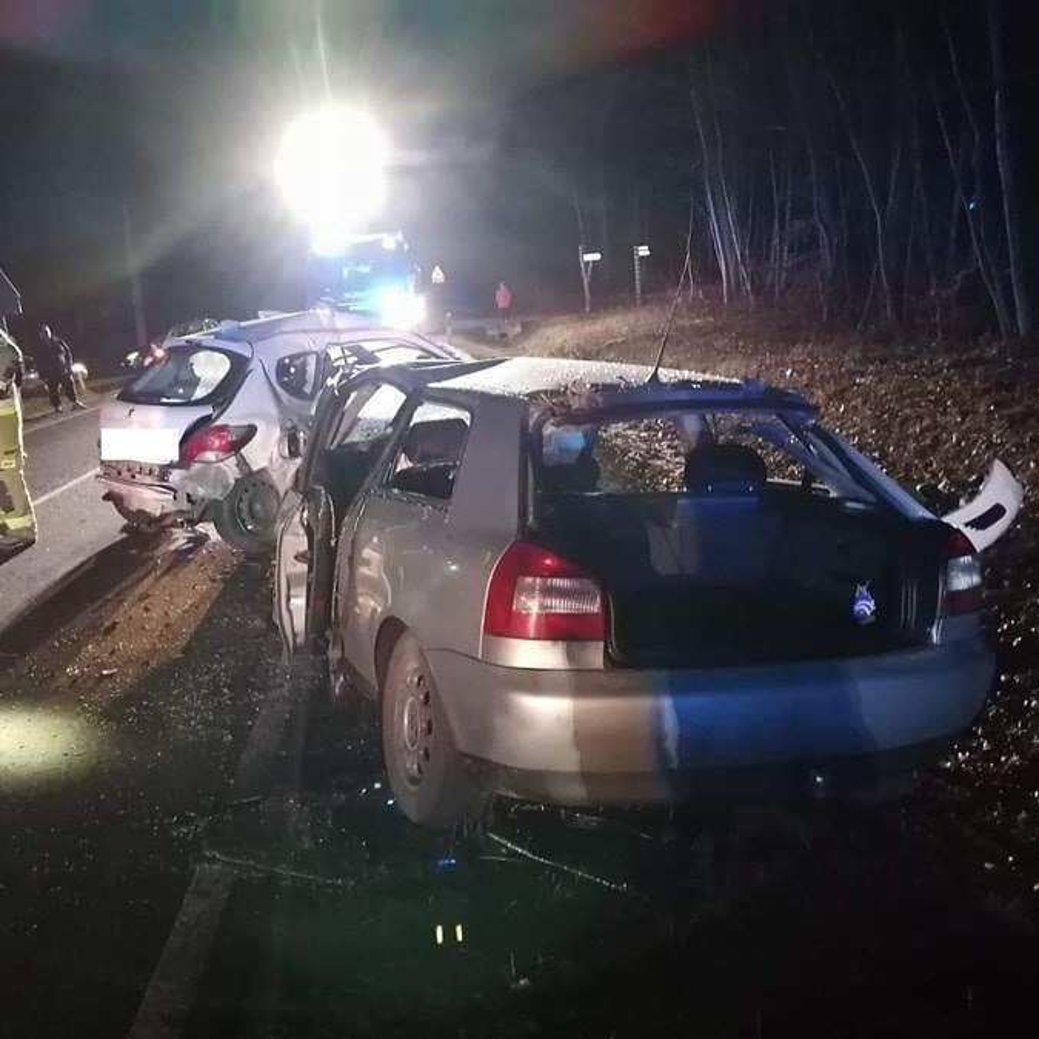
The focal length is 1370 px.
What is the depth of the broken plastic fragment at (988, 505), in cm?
482.8
